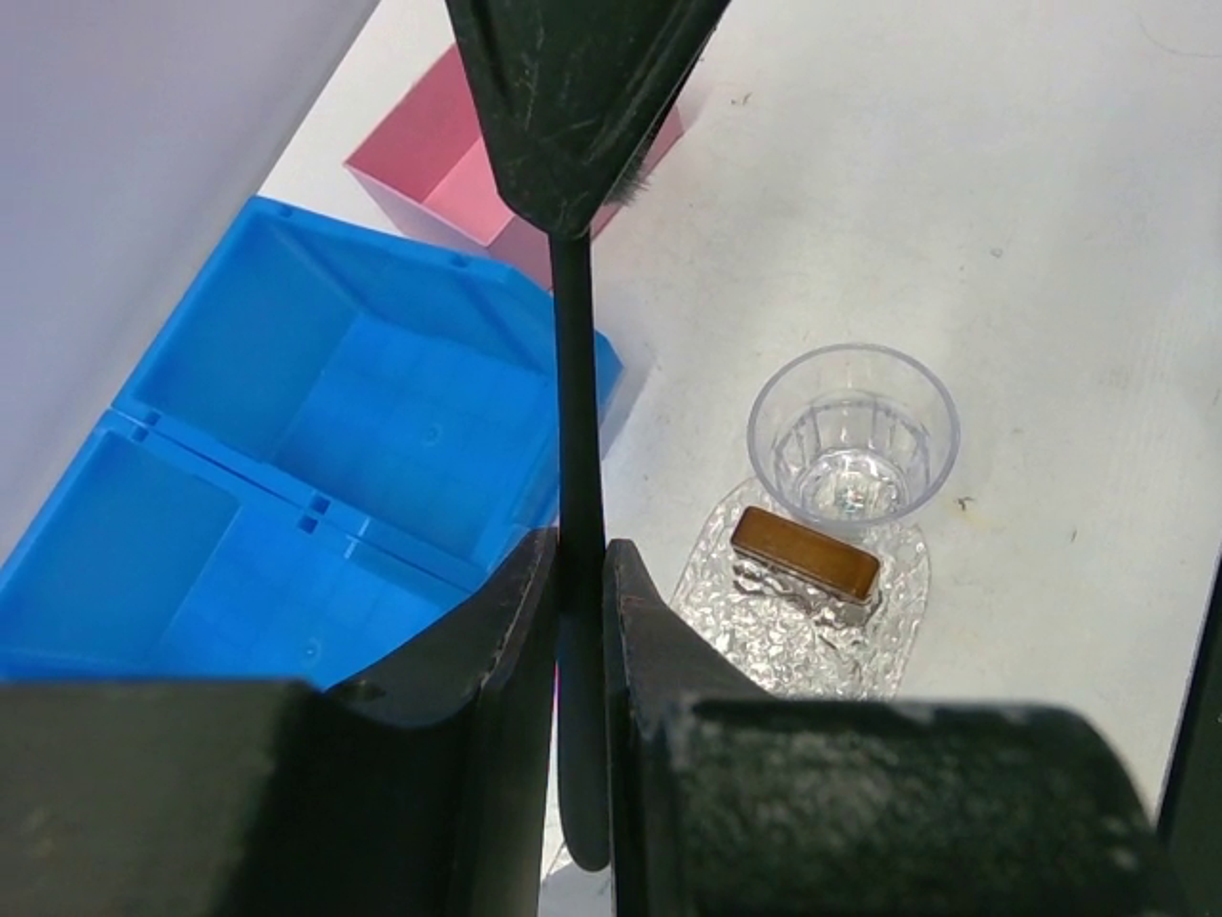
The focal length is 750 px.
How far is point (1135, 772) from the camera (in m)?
0.314
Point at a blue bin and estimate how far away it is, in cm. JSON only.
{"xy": [363, 371], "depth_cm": 51.7}
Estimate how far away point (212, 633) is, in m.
0.475
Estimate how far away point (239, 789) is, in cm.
3.1
